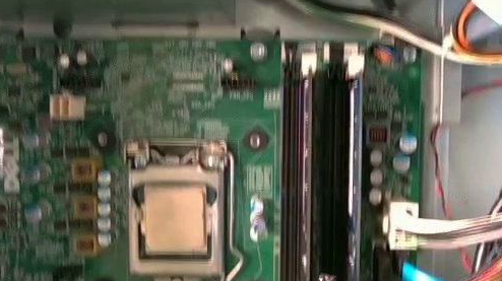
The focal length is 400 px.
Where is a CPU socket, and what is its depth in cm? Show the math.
Position in the image: (177, 207)
Opposite edges: (174, 141), (177, 276)
Size in the image = sqrt((177 - 174)**2 + (276 - 141)**2) = 135 px
Physical size ~ 6.6 cm
Distance = focal length * physical size / size in the image = 400 * 6.6 / 135 = 19.6 cm
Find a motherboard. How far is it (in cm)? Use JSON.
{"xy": [122, 159], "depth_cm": 19.7}
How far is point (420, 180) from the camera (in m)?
0.195
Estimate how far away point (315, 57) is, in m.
0.183
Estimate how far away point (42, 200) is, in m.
0.200
